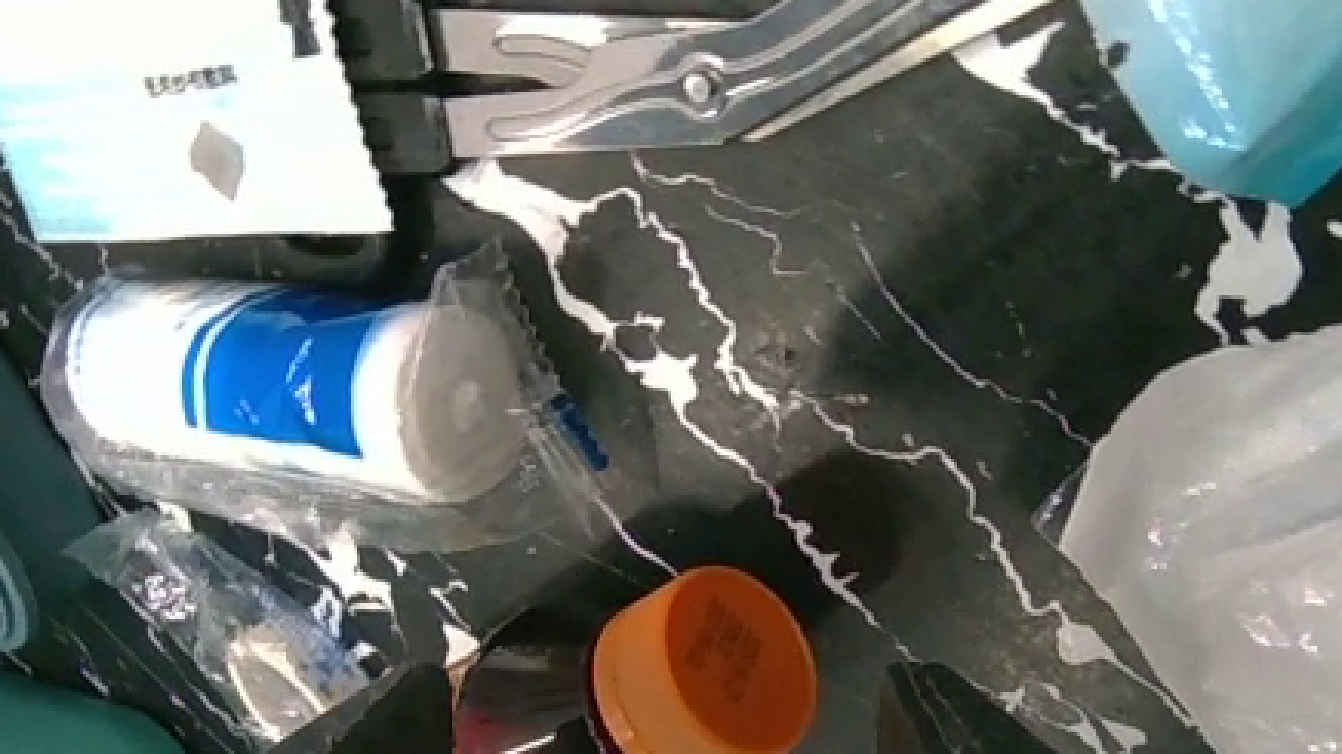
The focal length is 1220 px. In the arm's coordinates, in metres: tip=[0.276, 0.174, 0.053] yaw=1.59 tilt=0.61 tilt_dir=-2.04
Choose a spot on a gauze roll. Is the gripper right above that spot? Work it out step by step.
Gauze roll: at (293, 386)
Going straight down, the gripper lands at: (813, 530)
Offset right in the picture ≈ -0.072 m
Offset up in the picture ≈ 0.016 m
Picture right, in the arm's axes = (cos(yaw), sin(yaw)) = (cos(1.59), sin(1.59)) = (-0.019, 1.000)
Picture up, in the arm's axes = (-sin(yaw), cos(yaw)) = (-1.000, -0.019)
Move = offset right · picture right + offset up · picture up = -0.072 · (-0.019, 1.000) + 0.016 · (-1.000, -0.019) = (-0.015, -0.072) m
New position = tip + move = (0.276, 0.174) + (-0.015, -0.072) = (0.261, 0.102) m
Length of the move = √((-0.015)² + (-0.072)²) = 0.074 m
Lined up (within 0.02 m)? 0.074 ≥ 0.02, so no
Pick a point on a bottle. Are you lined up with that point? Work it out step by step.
Bottle: at (635, 740)
Going straight down, the gripper lands at: (813, 530)
Offset right in the picture ≈ -0.007 m
Offset up in the picture ≈ -0.017 m
Picture right, in the arm's axes = (cos(yaw), sin(yaw)) = (cos(1.59), sin(1.59)) = (-0.019, 1.000)
Picture up, in the arm's axes = (-sin(yaw), cos(yaw)) = (-1.000, -0.019)
Move = offset right · picture right + offset up · picture up = -0.007 · (-0.019, 1.000) + (-0.017) · (-1.000, -0.019) = (0.017, -0.007) m
New position = tip + move = (0.276, 0.174) + (0.017, -0.007) = (0.293, 0.167) m
Length of the move = √(0.017² + (-0.007)²) = 0.018 m
Lined up (within 0.02 m)? 0.018 < 0.02, so yes
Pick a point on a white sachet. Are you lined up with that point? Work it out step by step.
White sachet: at (143, 16)
Going straight down, the gripper lands at: (813, 530)
Offset right in the picture ≈ -0.110 m
Offset up in the picture ≈ 0.060 m
Picture right, in the arm's axes = (cos(yaw), sin(yaw)) = (cos(1.59), sin(1.59)) = (-0.019, 1.000)
Picture up, in the arm's axes = (-sin(yaw), cos(yaw)) = (-1.000, -0.019)
Move = offset right · picture right + offset up · picture up = -0.110 · (-0.019, 1.000) + 0.060 · (-1.000, -0.019) = (-0.058, -0.111) m
New position = tip + move = (0.276, 0.174) + (-0.058, -0.111) = (0.218, 0.063) m
Length of the move = √((-0.058)² + (-0.111)²) = 0.125 m
Lined up (within 0.02 m)? 0.125 ≥ 0.02, so no
